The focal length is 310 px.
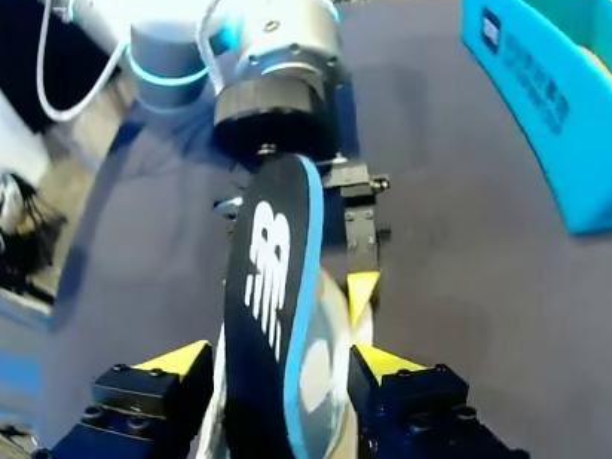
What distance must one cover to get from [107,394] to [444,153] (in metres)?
0.335

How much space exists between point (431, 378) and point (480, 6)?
0.443 m

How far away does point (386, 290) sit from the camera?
25.0cm

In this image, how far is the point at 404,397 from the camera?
0.073 meters

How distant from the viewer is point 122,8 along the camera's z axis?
0.252 meters

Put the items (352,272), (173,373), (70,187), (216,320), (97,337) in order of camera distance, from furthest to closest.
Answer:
(70,187), (97,337), (216,320), (352,272), (173,373)

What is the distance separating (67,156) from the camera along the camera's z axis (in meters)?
2.220

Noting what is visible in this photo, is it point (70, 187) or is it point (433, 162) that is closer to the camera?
point (433, 162)

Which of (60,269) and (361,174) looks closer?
(361,174)

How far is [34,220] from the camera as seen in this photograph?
1.642 meters

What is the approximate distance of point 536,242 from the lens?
23.0cm

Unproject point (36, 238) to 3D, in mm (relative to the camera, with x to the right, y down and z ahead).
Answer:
(-1891, 63, 1600)

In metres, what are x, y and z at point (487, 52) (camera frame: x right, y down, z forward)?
(0.251, -0.236, 0.320)

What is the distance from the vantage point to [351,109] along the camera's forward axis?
36.7cm

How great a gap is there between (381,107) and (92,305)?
0.437 m

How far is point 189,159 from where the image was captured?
0.398 m

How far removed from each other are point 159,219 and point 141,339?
15.0 centimetres
